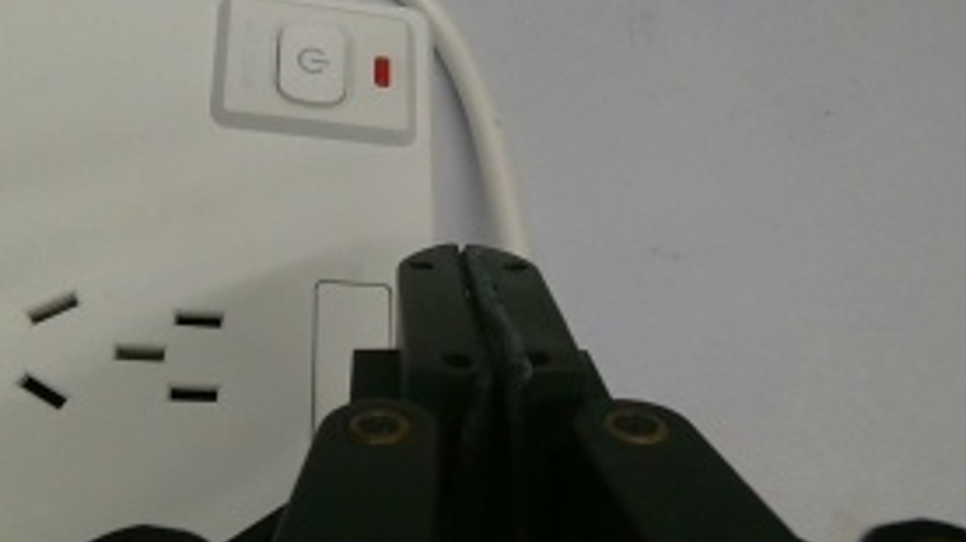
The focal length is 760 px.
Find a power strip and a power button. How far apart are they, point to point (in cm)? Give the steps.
Power strip: pixel (183, 222), depth: about 13.5 cm
Power button: pixel (313, 43), depth: about 14.7 cm
Gap in the image plane: about 4.2 cm
Depth gap = 14.7 - 13.5 = 1.2 cm
Distance = sqrt(gap in the image plane^2 + depth gap^2) = sqrt(4.2^2 + 1.2^2) = 4.4 cm
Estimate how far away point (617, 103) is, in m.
0.195
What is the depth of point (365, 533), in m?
0.062
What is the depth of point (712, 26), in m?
0.210
